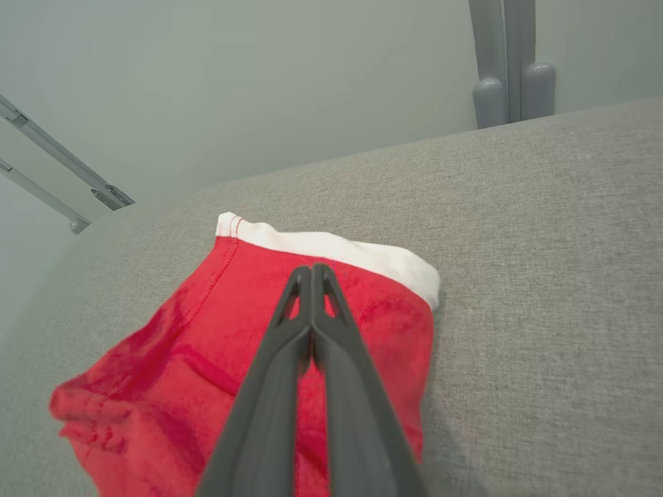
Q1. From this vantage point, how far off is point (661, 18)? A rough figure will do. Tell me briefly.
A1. Along the camera's viewing axis, point (661, 18) is 16 inches out.

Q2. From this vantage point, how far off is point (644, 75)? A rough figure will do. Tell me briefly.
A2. Along the camera's viewing axis, point (644, 75) is 18 inches out.

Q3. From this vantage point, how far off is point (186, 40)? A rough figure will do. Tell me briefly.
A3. Along the camera's viewing axis, point (186, 40) is 21 inches out.

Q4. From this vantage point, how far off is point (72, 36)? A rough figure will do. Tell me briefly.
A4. Along the camera's viewing axis, point (72, 36) is 22 inches out.

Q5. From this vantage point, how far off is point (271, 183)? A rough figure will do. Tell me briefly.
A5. Along the camera's viewing axis, point (271, 183) is 14 inches out.

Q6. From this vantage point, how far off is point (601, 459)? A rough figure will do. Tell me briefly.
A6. Along the camera's viewing axis, point (601, 459) is 5 inches out.

